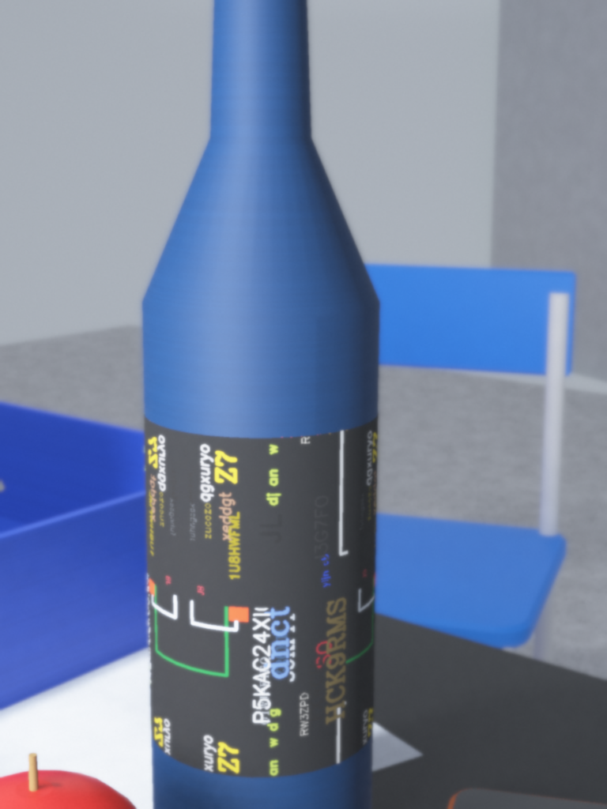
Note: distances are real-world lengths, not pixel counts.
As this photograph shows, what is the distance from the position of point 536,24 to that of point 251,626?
5614 mm

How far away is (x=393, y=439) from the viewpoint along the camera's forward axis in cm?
444.9

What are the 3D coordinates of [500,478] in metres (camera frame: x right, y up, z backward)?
(0.600, -0.225, -3.972)

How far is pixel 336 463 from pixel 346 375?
0.089 ft

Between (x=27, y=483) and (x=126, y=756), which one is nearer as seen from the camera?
(x=126, y=756)

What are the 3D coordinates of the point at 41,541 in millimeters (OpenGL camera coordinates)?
(-111, -58, -552)

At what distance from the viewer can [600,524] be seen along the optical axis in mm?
3517

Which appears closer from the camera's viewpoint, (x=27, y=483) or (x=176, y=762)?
(x=176, y=762)

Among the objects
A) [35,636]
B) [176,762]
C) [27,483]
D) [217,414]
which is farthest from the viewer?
[27,483]

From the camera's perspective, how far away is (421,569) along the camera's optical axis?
1.789 meters

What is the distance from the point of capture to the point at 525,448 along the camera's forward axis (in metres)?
4.339

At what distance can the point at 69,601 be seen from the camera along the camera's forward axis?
570 millimetres

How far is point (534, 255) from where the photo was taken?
5.808 meters

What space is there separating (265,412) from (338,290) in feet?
0.140

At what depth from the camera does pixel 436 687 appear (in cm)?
57.2

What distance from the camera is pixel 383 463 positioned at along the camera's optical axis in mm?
4140

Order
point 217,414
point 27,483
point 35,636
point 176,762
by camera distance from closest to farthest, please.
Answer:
point 217,414 < point 176,762 < point 35,636 < point 27,483

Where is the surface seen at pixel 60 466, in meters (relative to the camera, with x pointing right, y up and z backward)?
(-0.142, -0.036, -0.762)

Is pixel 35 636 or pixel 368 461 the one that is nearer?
pixel 368 461

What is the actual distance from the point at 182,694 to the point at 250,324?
0.402ft

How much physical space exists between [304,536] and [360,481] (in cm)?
2.6

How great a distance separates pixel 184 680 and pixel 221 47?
7.72 inches

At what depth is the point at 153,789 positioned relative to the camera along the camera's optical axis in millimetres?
441
